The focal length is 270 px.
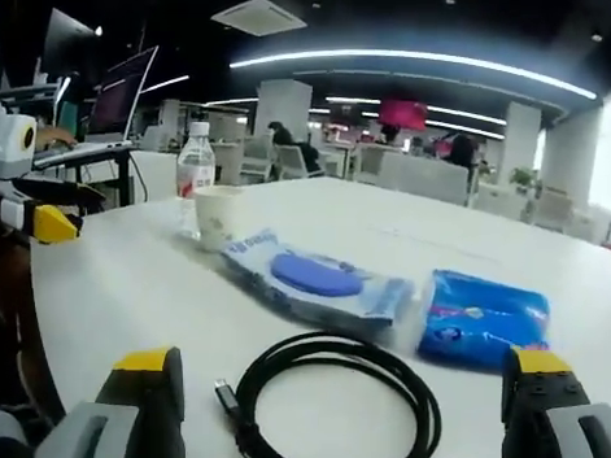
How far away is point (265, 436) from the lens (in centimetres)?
13.3

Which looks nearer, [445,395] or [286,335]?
[445,395]

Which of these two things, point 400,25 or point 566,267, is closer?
point 566,267

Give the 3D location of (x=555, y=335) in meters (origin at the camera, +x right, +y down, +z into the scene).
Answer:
(0.294, 0.130, 0.208)

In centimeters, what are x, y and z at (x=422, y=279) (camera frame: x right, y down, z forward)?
(15.9, 7.0, 35.1)

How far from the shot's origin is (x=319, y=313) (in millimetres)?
243

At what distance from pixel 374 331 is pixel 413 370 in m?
0.058

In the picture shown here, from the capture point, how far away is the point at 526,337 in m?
0.170

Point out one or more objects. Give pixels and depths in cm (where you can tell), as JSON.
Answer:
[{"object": "cable", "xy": [332, 415]}, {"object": "wipes pack", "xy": [313, 284], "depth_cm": 27.8}]

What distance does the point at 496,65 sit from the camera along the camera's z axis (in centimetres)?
268.3

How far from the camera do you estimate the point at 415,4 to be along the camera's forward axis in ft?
6.966

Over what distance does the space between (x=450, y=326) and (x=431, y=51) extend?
4289 mm

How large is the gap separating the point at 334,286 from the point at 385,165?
122.4 cm

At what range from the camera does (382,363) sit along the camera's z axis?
19.2 centimetres

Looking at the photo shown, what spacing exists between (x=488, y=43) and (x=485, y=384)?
3961 mm

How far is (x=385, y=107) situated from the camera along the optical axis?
3.217 metres

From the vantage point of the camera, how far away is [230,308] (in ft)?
0.861

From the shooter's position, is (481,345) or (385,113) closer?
(481,345)
